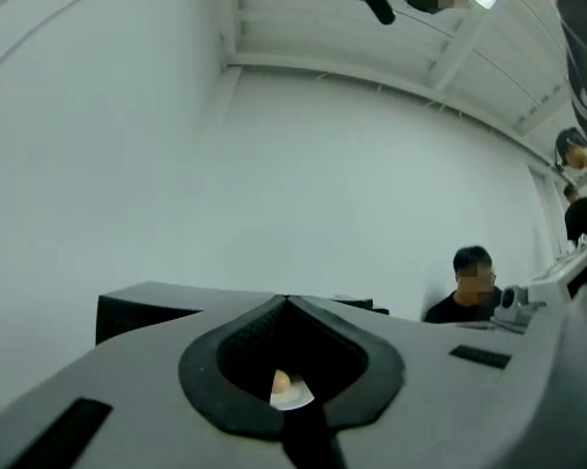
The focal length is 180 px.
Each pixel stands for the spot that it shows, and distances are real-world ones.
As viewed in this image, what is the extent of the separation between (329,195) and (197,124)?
0.950 m

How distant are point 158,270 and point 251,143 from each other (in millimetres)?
902

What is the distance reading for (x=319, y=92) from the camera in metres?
1.220

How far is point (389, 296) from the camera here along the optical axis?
3.156ft

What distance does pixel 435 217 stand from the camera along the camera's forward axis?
1089 mm

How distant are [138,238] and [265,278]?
60.5 centimetres

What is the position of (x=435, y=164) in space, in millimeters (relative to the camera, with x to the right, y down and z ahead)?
(1114, -508, 1186)

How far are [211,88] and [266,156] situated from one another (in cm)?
72.9

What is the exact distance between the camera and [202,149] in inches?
38.43

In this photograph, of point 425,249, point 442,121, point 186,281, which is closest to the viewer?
point 186,281

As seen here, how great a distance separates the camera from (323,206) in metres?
1.031

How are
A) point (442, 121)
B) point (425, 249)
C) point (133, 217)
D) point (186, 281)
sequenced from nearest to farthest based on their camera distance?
point (133, 217)
point (186, 281)
point (425, 249)
point (442, 121)

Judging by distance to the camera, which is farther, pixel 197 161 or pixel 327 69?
pixel 327 69

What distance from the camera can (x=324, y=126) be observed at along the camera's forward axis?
45.25 inches

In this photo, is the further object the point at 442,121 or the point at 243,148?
the point at 442,121

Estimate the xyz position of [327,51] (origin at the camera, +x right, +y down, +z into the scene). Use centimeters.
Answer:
(31.9, -154.6, 111.5)

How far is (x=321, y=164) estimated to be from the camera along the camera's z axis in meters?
1.084

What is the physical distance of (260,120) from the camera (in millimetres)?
1111

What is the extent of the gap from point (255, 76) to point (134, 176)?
52.31 inches

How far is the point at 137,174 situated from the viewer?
0.565m

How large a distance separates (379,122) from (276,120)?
811 millimetres

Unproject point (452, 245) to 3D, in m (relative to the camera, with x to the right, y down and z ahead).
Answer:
(1.070, 0.110, 1.058)
